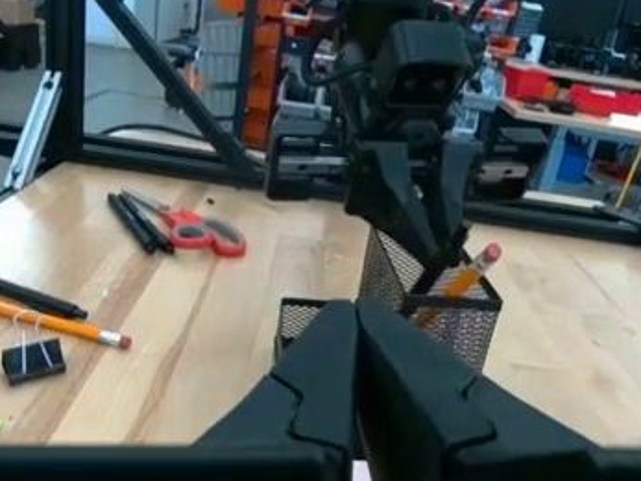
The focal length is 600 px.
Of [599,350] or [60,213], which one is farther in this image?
[60,213]

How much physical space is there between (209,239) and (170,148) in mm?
237

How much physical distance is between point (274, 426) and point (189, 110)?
65.5cm

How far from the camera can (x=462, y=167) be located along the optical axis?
378 mm

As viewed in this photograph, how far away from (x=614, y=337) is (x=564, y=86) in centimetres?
203.2

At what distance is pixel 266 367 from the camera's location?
39.3 centimetres

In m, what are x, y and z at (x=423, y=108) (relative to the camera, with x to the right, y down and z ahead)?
(0.065, -0.084, 0.382)

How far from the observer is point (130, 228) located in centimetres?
55.2

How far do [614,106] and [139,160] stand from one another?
1.988 meters

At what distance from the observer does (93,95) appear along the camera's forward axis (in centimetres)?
344.0

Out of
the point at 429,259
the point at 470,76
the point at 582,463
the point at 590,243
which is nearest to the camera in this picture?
the point at 582,463

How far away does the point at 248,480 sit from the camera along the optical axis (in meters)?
0.035

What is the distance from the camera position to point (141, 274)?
0.477 meters

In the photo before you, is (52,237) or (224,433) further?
(52,237)

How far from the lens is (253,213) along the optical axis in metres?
0.637

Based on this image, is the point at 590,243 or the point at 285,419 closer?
the point at 285,419

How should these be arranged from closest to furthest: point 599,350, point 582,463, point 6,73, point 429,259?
1. point 582,463
2. point 429,259
3. point 599,350
4. point 6,73

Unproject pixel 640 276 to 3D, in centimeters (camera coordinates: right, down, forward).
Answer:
(33.0, 3.7, 63.5)

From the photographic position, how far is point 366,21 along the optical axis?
40.0 cm

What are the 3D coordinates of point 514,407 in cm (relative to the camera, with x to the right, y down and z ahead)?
(2.1, 1.8, 6.6)

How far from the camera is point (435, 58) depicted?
34.9 centimetres

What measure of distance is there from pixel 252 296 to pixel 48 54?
1.261ft

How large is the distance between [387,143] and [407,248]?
6.6 centimetres
